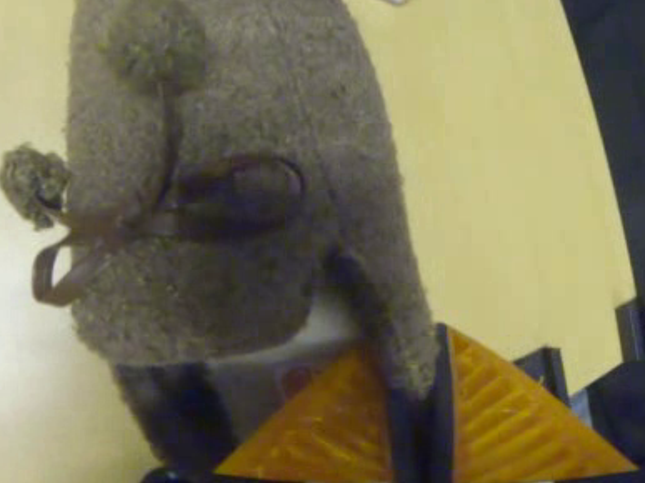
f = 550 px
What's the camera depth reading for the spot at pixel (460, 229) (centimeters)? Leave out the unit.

42.1

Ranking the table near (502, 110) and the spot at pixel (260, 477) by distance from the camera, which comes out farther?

table near (502, 110)

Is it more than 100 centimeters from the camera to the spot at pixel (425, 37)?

No.

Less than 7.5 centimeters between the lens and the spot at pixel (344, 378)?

No.

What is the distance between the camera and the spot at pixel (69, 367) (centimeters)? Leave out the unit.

28.5

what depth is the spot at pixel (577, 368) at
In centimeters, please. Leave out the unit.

45.7

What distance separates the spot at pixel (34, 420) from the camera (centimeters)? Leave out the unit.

26.9

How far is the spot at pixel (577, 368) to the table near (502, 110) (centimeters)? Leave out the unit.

28.7

